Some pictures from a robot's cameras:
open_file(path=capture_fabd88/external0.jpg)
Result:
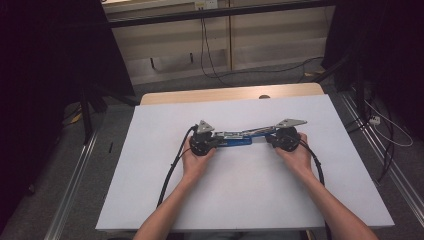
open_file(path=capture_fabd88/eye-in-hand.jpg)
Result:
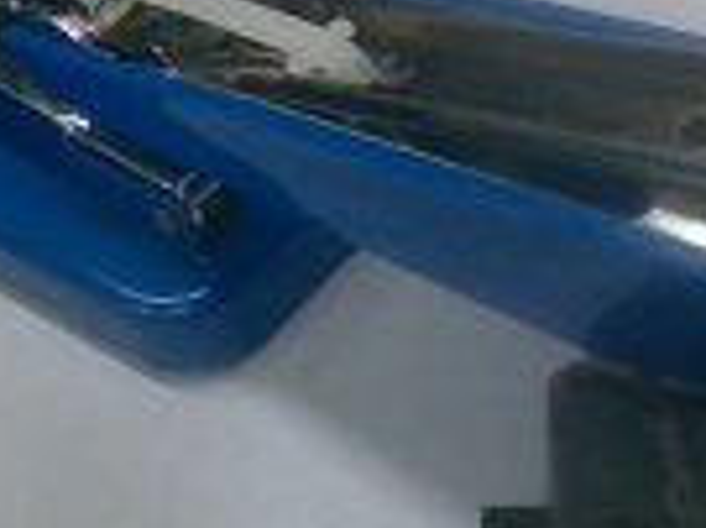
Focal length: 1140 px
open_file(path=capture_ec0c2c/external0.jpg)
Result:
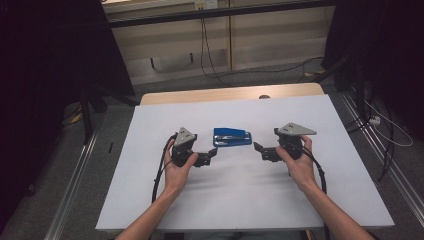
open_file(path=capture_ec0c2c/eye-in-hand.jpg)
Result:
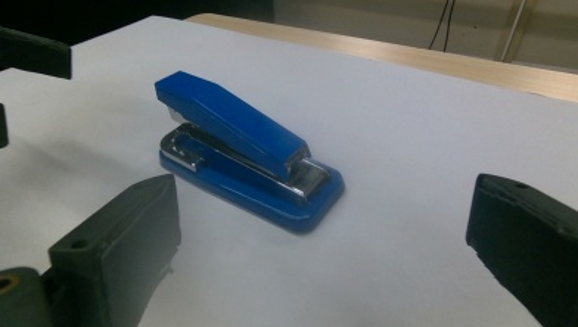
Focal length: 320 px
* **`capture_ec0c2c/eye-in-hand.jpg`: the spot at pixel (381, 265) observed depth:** 15.9 centimeters
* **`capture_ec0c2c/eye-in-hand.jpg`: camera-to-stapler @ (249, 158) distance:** 19.8 centimeters
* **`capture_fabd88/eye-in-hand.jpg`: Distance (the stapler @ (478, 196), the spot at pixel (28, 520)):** 7.2 centimeters
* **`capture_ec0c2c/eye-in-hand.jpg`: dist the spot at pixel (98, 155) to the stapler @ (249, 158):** 13.8 centimeters
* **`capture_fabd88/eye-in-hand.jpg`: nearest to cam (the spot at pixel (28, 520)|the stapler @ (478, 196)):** the stapler @ (478, 196)
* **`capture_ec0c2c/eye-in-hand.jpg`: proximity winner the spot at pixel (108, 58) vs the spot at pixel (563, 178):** the spot at pixel (563, 178)
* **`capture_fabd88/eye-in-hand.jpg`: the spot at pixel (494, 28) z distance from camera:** 9.2 centimeters
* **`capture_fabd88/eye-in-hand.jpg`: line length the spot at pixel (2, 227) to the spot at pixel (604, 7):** 8.8 centimeters
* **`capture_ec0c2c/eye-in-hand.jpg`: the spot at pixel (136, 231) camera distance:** 7.0 centimeters
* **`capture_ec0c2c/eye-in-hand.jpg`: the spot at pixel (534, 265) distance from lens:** 6.9 centimeters
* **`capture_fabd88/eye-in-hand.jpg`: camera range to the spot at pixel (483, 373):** 13.0 centimeters
